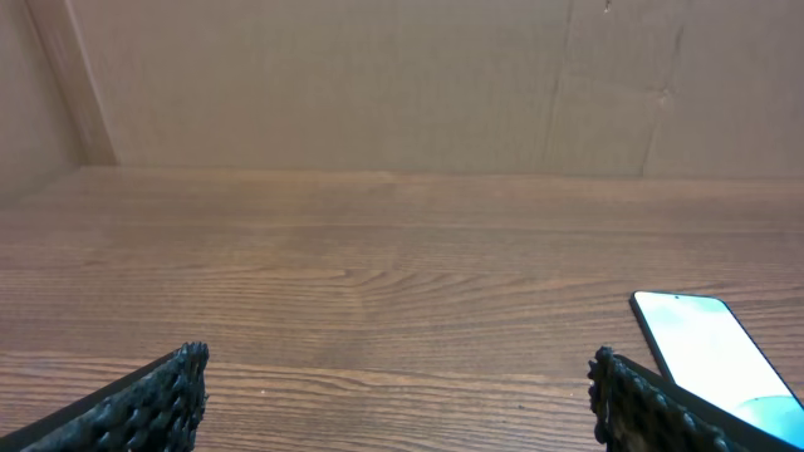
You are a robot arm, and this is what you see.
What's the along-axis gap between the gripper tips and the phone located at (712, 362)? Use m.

I'd say 0.15m.

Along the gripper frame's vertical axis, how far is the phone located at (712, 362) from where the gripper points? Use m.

Move the gripper 0.15m down.

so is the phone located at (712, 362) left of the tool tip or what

no

